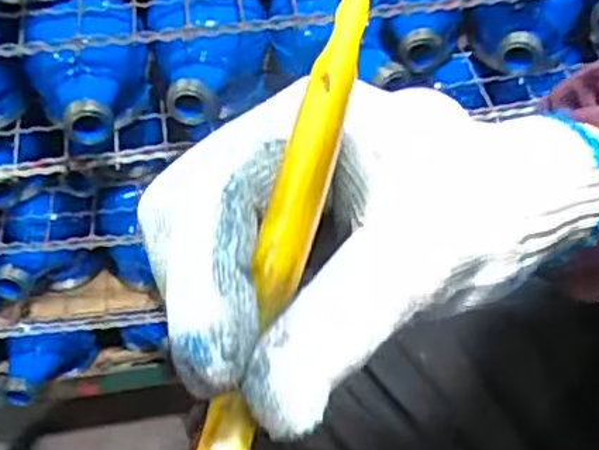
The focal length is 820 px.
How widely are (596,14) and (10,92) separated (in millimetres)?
437

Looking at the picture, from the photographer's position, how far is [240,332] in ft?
0.60

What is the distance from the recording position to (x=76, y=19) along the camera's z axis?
0.56m

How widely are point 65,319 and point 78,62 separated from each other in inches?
9.95

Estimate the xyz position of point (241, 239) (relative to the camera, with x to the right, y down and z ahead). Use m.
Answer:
(-0.013, 0.003, 0.187)

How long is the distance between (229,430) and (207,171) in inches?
2.63

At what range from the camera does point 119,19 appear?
577mm

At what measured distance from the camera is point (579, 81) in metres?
0.32

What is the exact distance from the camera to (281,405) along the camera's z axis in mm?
181

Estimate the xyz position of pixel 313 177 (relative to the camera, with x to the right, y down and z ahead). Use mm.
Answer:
(3, -11, 184)

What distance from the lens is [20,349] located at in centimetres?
73.4

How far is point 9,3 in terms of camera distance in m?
0.56

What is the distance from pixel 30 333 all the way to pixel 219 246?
575 millimetres

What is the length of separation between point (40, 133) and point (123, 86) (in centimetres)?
8.7

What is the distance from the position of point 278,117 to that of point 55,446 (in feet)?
2.42

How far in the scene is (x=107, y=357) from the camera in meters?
0.79

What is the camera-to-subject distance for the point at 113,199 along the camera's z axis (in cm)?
72.1

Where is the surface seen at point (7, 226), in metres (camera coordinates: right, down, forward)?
(-0.241, 0.002, 0.690)
